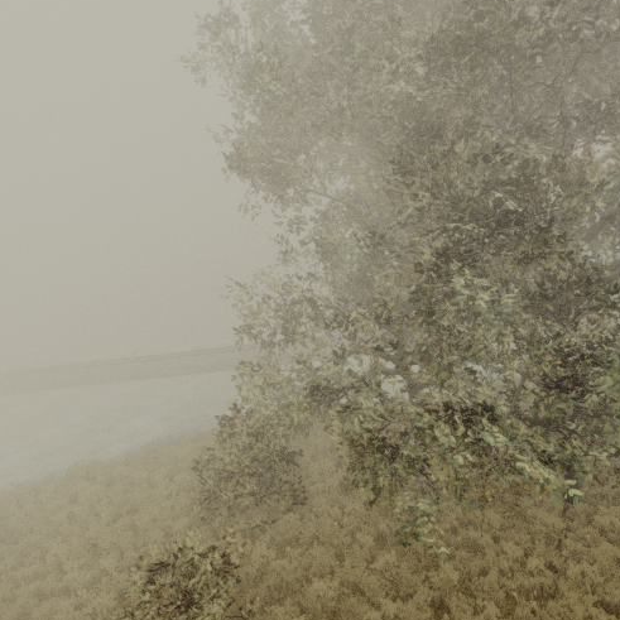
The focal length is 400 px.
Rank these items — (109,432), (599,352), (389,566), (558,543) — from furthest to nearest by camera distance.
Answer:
(109,432) > (558,543) > (389,566) > (599,352)

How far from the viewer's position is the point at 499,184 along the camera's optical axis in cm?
697

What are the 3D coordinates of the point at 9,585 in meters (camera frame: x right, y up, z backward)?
(-7.36, -6.72, -9.83)

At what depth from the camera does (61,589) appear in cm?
991

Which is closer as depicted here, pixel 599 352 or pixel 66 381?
pixel 599 352

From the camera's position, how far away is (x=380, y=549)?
1017cm

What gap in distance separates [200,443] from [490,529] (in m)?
11.2

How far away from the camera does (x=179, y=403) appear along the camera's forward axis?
24016 mm

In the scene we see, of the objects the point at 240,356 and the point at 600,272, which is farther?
the point at 240,356

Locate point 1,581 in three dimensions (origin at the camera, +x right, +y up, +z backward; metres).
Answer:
(-7.98, -7.01, -10.38)

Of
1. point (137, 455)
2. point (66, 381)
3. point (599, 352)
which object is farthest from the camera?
point (66, 381)

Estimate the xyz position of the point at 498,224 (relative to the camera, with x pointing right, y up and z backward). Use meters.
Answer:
(3.11, 1.43, -6.76)

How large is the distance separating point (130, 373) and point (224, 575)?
26.5m

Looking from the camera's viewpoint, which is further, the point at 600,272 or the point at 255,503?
the point at 255,503

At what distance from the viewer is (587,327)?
8036 mm

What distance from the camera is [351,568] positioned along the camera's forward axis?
31.3 feet

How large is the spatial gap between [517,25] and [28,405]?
33392mm

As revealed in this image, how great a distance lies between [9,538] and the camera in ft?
39.0

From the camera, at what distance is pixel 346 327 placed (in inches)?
384

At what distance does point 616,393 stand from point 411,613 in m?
5.71
